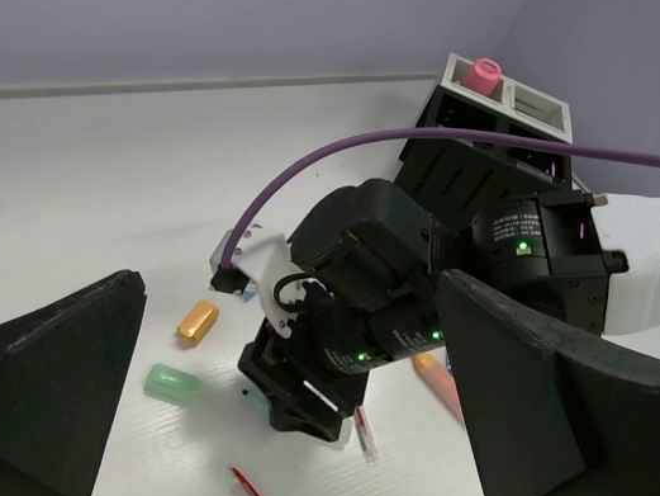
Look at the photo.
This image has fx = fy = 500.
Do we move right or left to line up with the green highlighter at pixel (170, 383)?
Looks like left.
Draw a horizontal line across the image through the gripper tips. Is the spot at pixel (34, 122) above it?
Yes.
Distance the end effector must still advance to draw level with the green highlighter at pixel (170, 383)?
It's 0.077 m.
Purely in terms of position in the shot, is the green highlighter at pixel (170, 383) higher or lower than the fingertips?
The green highlighter at pixel (170, 383) is lower in the shot.
